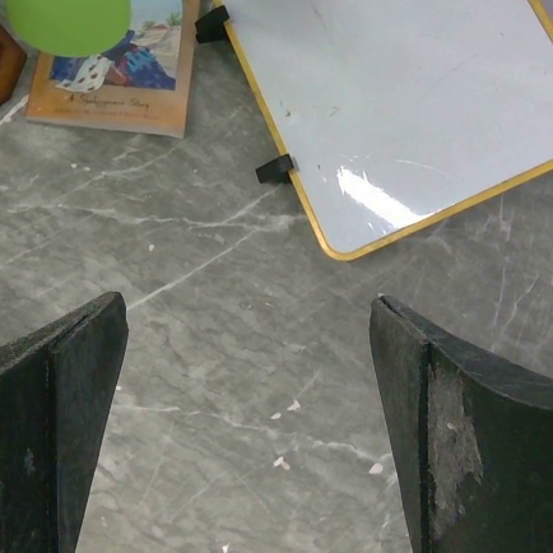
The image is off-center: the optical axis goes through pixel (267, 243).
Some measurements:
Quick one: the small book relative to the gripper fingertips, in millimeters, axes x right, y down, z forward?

-111, -149, 274

